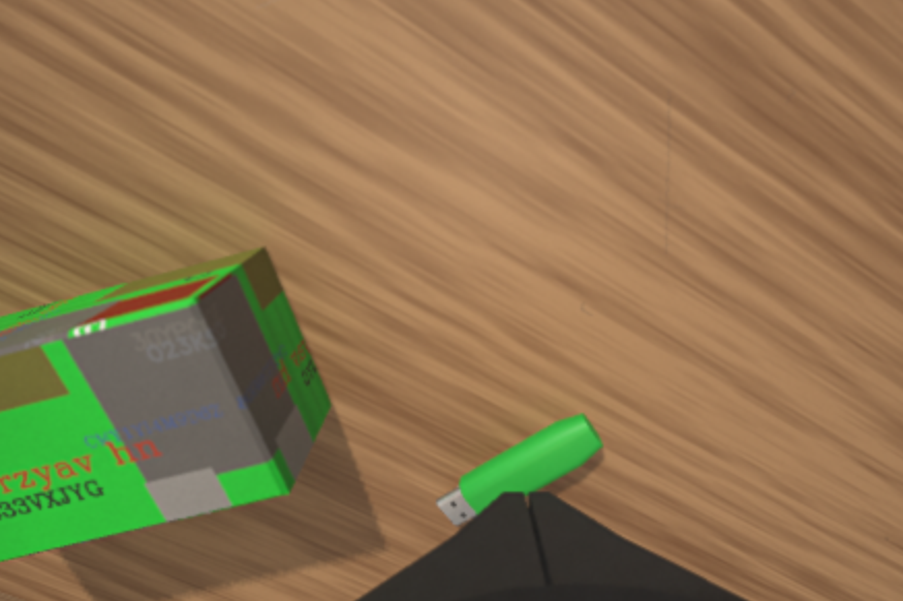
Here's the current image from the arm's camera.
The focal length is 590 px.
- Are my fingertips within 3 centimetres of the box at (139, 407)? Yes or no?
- no
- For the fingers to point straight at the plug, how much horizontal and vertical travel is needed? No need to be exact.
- left by 0 centimetres, then up by 1 centimetre
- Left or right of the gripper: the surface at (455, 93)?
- left
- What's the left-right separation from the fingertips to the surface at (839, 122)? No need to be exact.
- right by 6 centimetres
